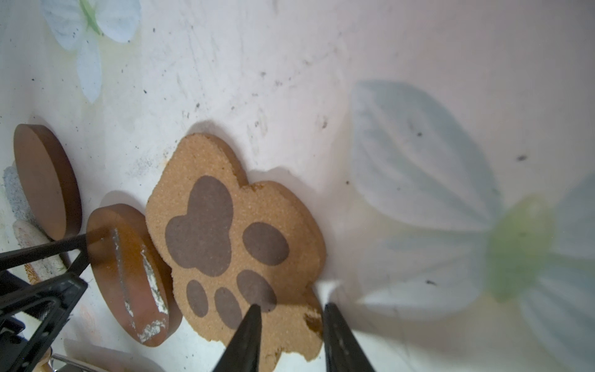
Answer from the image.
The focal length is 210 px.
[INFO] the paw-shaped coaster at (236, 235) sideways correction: 26 millimetres left
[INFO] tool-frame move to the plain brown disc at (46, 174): 222 millimetres left, 19 millimetres up, 119 millimetres forward
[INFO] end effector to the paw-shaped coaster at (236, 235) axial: 23 millimetres
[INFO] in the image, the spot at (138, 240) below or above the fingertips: Above
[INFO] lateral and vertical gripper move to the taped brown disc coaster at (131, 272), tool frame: 116 millimetres left, 27 millimetres down
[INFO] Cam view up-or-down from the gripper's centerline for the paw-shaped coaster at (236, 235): Up
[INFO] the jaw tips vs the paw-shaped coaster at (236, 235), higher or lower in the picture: Lower
